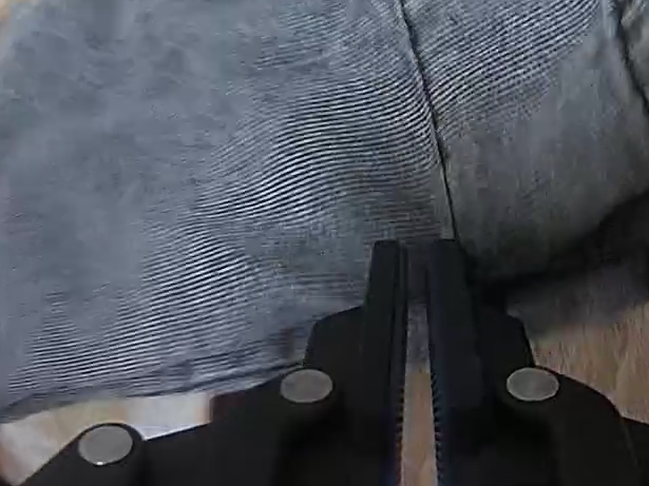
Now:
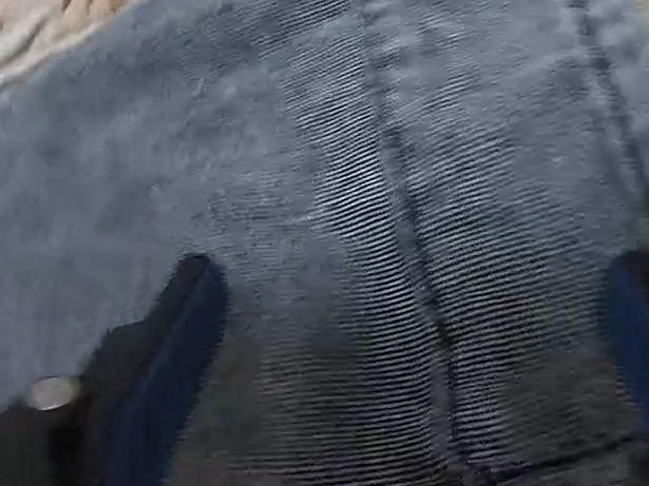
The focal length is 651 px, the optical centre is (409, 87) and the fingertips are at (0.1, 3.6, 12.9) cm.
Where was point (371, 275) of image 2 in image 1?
[387, 104]
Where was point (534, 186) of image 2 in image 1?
out of view
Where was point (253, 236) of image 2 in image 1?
[280, 80]
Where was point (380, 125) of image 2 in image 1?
out of view
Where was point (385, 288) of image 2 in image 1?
[400, 115]
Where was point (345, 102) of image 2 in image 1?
out of view
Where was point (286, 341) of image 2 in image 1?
[318, 172]
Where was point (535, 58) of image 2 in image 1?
out of view
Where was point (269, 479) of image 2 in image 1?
[318, 297]
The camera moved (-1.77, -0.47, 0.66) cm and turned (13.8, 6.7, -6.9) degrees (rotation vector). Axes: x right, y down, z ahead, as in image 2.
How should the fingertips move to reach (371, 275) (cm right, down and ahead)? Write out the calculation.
Match in image 1: (387, 104)
Lens distortion: small
Without the rotation = (387, 104) rotated by (-13.8, -6.7, 6.9) degrees = (296, 258)
Disparity in x = 296 - 371 = -75 px
Pixels from centre = 296 - 409 = -113 px
Depth = (focal length × move right - pixels from centre × move ahead) / disparity = (651 × (-1.77) - (-113) × 0.66) / (-75) = (-1152.27 - (-74.58)) / (-75) = -1077.69 / (-75) = 14.4 cm
Right of the camera ≈ -0.9 cm
Down from the camera ≈ 4.3 cm
From the fingertips = (right, down, depth) - fingertips = (-0.9, 4.3, 14.4) - (0.1, 3.6, 12.9) = (-1.0, 0.7, 1.5) cm
Is that point where the fingertips would close? maybe
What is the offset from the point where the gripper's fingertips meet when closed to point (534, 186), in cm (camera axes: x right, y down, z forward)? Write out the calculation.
Match in image 1: out of view, so can't triangulate
Depth by eye ≈ 13.3 cm
Right of the camera = (x - centre x) × depth / focal length = (534 - 409) × 13.3 / 651 = 2.6 cm
Down from the camera = (y - centre y) × depth / focal length = (186 - 87) × 13.3 / 651 = 2.0 cm
From the fingertips = (right, down, depth) - fingertips = (2.6, 2.0, 13.3) - (0.1, 3.6, 12.9) = (2.5, -1.6, 0.4) cm
Is that point where the fingertips would close? maybe
